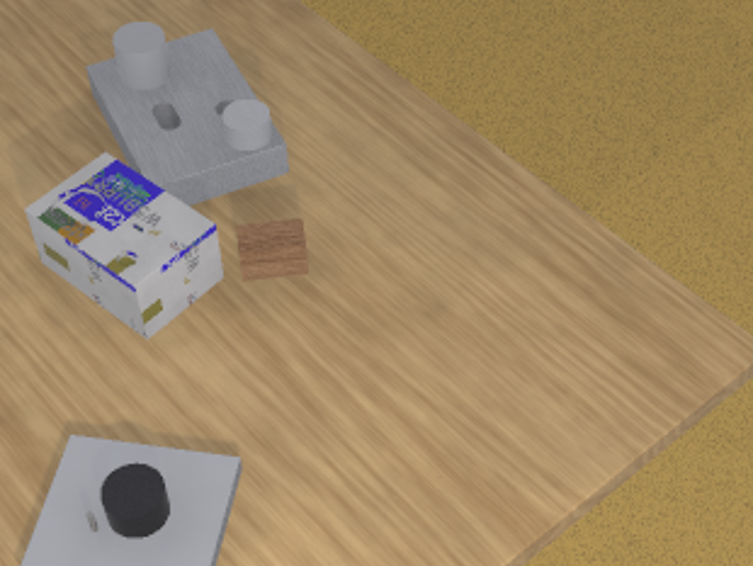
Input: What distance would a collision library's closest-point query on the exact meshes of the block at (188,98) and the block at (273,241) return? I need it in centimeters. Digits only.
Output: 7.9
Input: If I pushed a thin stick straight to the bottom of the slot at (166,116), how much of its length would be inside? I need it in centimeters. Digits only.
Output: 2.8
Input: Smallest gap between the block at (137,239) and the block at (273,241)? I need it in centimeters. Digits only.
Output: 1.6
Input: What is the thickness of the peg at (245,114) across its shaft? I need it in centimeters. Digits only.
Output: 4.5
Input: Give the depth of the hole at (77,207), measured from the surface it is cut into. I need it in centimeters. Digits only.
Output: 0.5
